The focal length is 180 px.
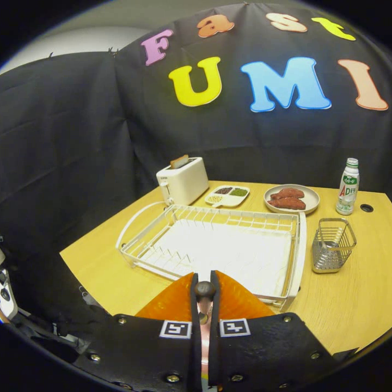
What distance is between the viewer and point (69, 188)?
885 millimetres

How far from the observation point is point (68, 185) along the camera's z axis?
0.878m

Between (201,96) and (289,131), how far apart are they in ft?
1.520

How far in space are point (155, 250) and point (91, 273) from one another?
0.725 ft

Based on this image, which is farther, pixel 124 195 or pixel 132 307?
pixel 124 195

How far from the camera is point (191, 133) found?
0.883 m

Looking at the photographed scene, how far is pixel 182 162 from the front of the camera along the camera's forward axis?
73.6 cm

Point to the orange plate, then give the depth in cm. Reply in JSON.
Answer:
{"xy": [173, 304], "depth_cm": 8.6}

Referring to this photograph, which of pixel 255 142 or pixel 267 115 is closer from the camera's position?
pixel 267 115

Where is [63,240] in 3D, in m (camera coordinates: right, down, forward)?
(-0.843, 0.311, 0.868)

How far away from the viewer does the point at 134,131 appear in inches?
41.71

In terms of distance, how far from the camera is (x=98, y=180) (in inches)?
39.90

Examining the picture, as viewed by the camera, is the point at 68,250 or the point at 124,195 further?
the point at 124,195

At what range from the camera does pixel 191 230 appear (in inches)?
20.65

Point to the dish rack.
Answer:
[294,256]

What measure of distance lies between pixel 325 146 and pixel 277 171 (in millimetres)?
261

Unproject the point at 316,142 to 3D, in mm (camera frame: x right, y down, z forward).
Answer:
(483, -261, 577)

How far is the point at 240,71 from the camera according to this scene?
23.45 inches

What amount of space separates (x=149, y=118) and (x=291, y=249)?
40.81 inches
